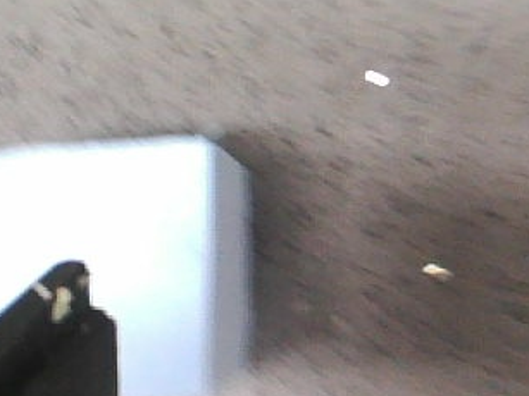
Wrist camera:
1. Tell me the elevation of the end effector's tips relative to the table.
13.6 centimeters
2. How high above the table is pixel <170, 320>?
6.0 centimeters
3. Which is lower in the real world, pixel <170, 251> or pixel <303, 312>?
Pixel <303, 312>
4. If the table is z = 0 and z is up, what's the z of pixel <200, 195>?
6.1 centimeters
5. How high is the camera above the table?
25.7 centimeters
